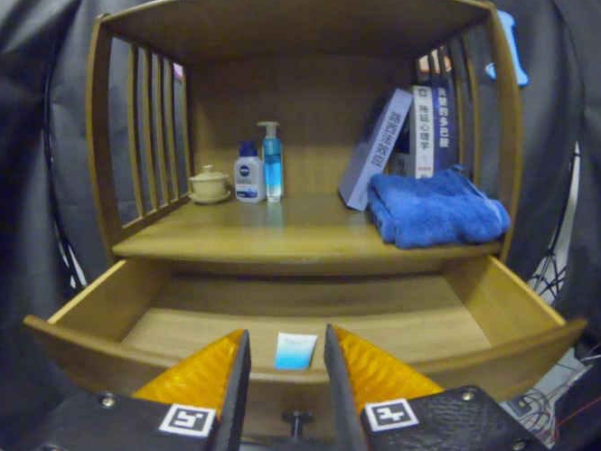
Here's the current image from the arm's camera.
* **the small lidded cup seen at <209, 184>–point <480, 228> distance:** 0.50 m
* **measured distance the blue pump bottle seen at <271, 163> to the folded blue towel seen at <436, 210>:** 0.37 m
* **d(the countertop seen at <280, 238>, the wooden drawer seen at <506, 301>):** 0.32 m
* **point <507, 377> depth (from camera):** 0.18 m
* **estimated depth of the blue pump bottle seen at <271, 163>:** 0.59 m
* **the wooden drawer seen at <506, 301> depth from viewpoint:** 0.29 m
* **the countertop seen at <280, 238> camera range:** 0.39 m
